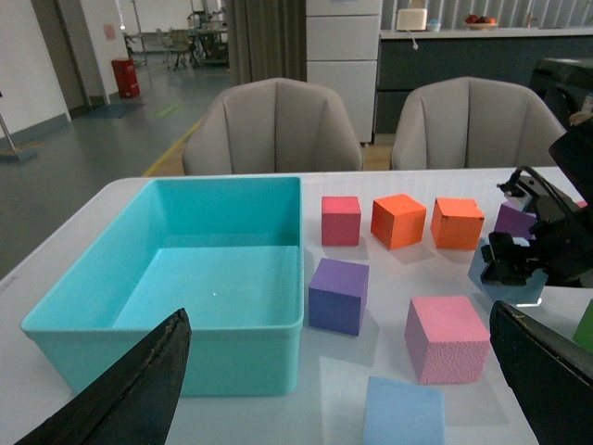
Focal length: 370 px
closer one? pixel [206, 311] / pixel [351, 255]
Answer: pixel [206, 311]
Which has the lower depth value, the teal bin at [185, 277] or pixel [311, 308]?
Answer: pixel [311, 308]
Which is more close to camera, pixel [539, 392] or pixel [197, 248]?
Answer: pixel [539, 392]
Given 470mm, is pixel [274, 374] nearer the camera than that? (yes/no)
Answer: yes
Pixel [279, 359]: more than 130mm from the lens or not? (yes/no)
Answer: yes
